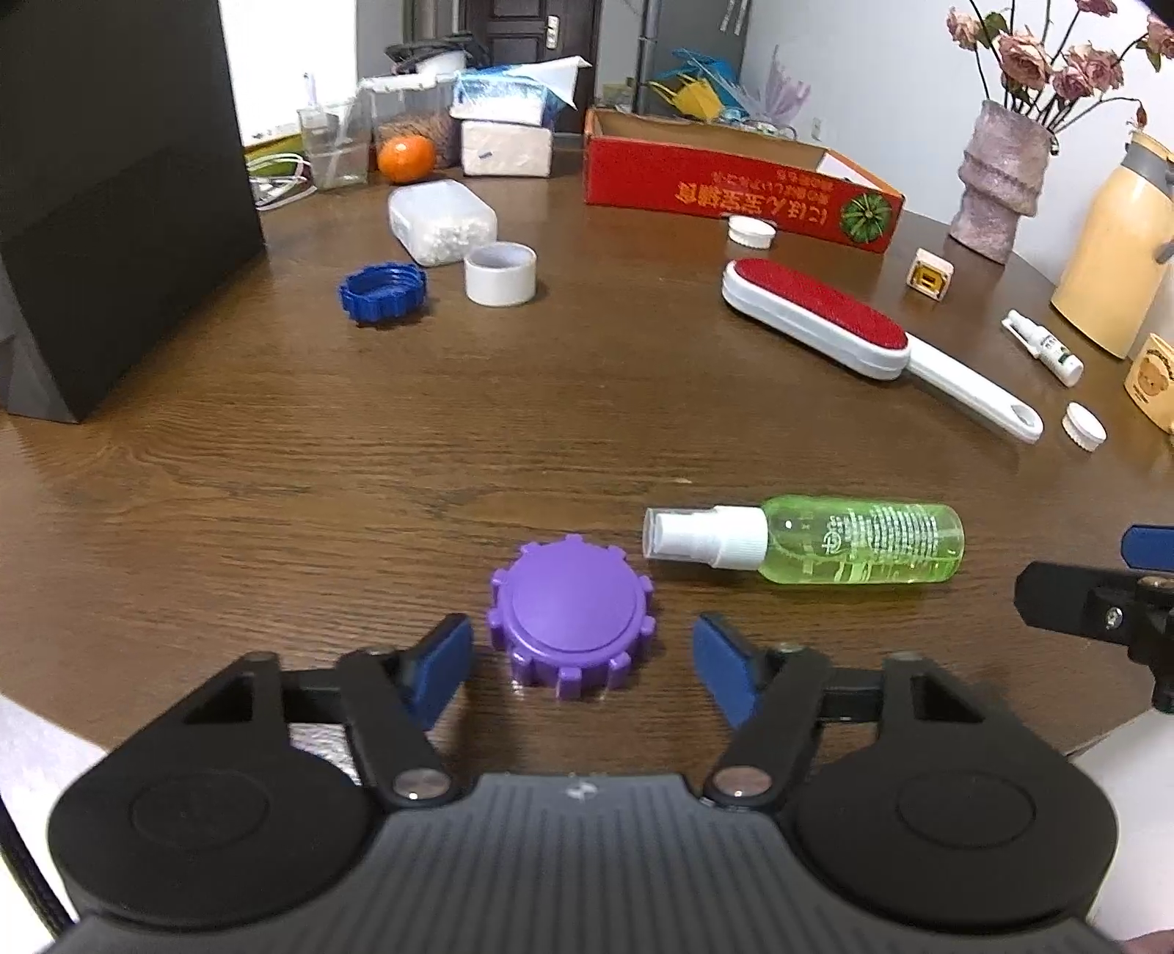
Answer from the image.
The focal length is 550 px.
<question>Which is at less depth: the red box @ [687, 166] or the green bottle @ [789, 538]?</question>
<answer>the green bottle</answer>
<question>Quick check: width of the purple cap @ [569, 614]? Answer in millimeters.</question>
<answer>about 47 mm</answer>
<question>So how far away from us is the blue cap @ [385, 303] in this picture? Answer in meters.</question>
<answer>about 0.290 m</answer>
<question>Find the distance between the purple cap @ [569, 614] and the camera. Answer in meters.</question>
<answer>about 0.155 m</answer>
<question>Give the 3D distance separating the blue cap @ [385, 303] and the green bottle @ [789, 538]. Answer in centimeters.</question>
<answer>about 24.9 cm</answer>
